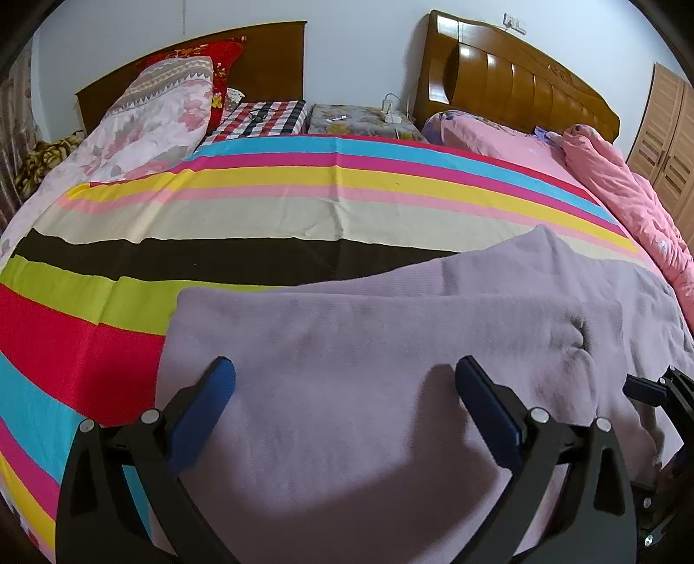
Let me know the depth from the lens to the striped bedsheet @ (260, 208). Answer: About 0.220 meters
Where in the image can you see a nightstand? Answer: (359, 119)
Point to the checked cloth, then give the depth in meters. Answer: (264, 116), 0.943 meters
